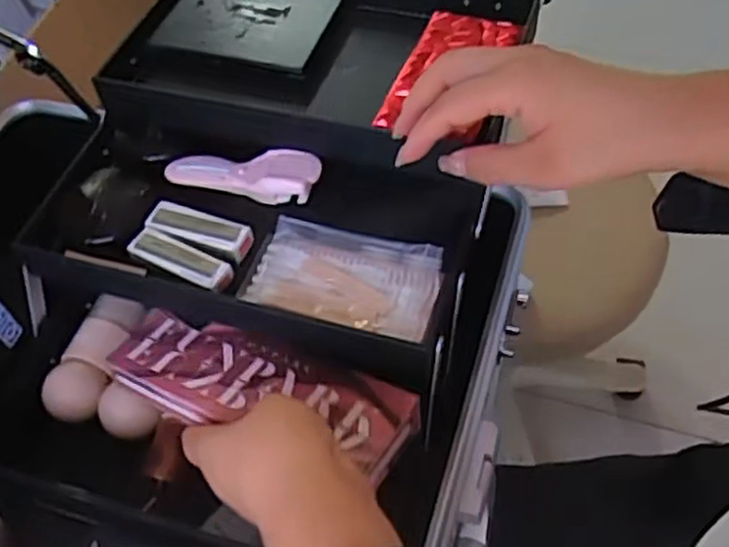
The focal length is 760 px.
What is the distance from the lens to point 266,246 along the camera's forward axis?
0.464 meters

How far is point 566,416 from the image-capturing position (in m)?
1.125

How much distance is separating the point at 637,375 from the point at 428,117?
2.572ft

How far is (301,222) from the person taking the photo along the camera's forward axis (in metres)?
0.466

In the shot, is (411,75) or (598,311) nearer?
(411,75)

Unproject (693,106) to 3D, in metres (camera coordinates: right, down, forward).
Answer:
(0.154, -0.078, 0.356)

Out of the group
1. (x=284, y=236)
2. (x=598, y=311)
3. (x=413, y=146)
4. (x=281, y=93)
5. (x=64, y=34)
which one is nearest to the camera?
(x=413, y=146)

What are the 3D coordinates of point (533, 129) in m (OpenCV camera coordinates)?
(0.081, -0.069, 0.364)

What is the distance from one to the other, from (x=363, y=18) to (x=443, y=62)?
184 millimetres

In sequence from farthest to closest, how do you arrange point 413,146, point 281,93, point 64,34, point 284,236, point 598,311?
point 64,34, point 598,311, point 281,93, point 284,236, point 413,146

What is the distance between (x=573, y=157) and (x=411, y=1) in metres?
0.255

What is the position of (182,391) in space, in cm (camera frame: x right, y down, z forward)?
(-10.3, 6.7, 43.1)

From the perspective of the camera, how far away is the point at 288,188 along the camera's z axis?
480 mm

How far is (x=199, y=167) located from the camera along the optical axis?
1.631 feet

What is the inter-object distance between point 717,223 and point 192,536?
1.053 feet

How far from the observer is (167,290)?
439mm

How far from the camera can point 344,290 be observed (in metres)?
0.441

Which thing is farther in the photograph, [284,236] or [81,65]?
[81,65]

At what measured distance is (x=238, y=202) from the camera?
499mm

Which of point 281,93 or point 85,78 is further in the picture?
point 85,78

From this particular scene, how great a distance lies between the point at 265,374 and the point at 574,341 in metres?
0.387

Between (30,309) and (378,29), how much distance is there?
1.018 ft

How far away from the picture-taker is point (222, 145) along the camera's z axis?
0.510m
